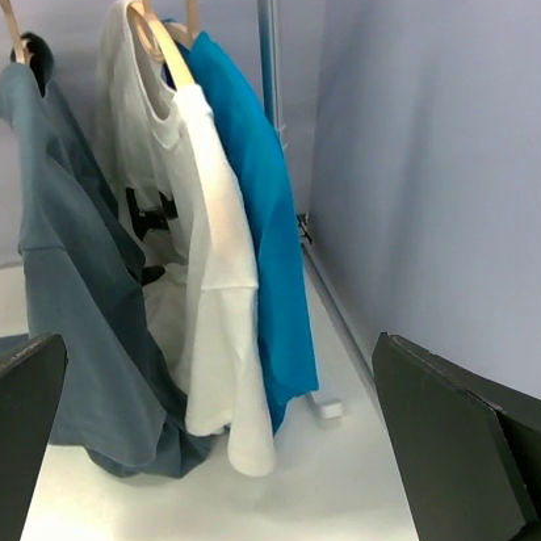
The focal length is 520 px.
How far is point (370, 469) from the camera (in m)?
0.54
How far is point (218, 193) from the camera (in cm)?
36.0
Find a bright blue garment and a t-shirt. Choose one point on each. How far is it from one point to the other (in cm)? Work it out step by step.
Bright blue garment: at (244, 130), depth: about 36.0 cm
T-shirt: at (201, 251), depth: about 37.1 cm
Gap across the image: about 8.9 cm
Depth gap = 37.1 - 36.0 = 1.1 cm
Distance = sqrt(gap across the image^2 + depth gap^2) = sqrt(8.9^2 + 1.1^2) = 9.0 cm
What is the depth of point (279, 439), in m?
0.57
